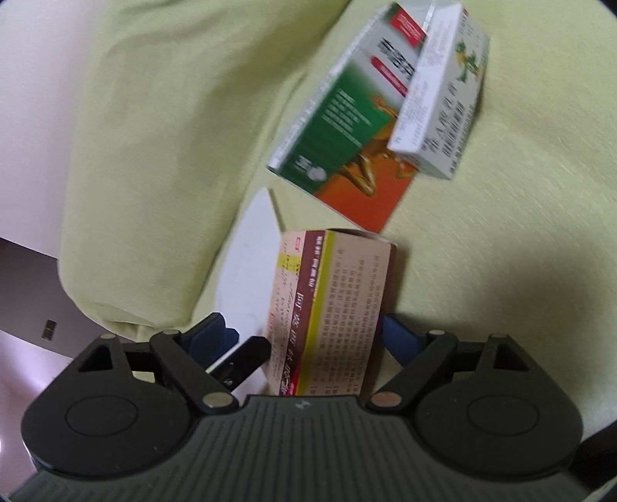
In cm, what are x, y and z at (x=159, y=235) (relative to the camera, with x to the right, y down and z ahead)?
(-32.0, -3.1, 57.7)

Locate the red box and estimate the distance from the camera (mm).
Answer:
(332, 309), 119 mm

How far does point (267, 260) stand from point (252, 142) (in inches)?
10.81

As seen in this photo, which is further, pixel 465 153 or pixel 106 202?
pixel 106 202

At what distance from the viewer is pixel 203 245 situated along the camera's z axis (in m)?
0.61

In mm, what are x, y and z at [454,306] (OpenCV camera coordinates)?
(75, 28, 127)

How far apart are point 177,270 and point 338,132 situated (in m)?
0.60

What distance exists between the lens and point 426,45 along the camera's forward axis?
0.422ft

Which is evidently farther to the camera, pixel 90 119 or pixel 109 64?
pixel 90 119

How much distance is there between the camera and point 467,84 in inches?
4.80

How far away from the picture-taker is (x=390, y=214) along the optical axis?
17.9cm

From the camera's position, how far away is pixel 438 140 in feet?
0.42

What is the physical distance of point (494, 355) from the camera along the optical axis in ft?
0.23

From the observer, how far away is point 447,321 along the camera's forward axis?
12.8 cm

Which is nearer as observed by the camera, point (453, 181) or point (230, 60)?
point (453, 181)

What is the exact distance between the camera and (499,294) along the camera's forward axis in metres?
0.11

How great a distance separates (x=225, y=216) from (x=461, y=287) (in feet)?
1.68

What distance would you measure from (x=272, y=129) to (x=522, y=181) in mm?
464
